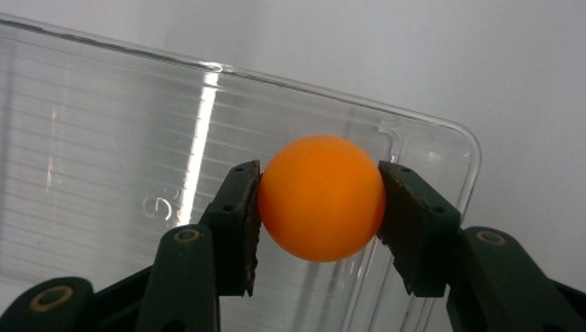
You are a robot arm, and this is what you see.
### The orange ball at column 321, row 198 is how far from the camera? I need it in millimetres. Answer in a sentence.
Looking through the camera, the orange ball at column 321, row 198 is about 76 millimetres away.

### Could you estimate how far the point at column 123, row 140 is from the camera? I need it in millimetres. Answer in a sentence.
The range from the camera to the point at column 123, row 140 is 181 millimetres.

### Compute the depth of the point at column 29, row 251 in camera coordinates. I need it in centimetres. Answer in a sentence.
From the lens, the point at column 29, row 251 is about 20.0 centimetres away.

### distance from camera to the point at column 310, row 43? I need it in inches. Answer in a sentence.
The range from the camera to the point at column 310, row 43 is 6.4 inches.

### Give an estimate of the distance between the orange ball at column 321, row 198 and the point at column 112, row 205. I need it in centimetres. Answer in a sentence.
A string stretched from the orange ball at column 321, row 198 to the point at column 112, row 205 would measure 16.6 centimetres.

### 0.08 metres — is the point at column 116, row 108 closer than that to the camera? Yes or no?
no

